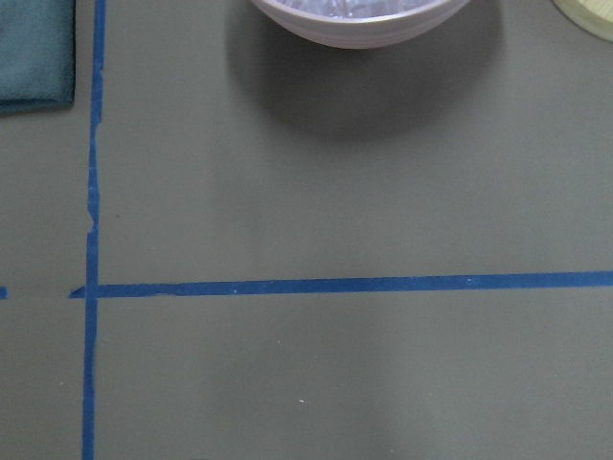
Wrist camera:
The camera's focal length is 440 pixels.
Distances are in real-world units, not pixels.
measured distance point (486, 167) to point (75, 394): 34 cm
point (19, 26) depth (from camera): 35 cm
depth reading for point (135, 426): 32 cm
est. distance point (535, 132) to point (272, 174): 19 cm
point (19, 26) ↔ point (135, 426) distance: 32 cm
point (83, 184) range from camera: 35 cm
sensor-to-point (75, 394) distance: 33 cm
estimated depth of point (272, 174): 33 cm
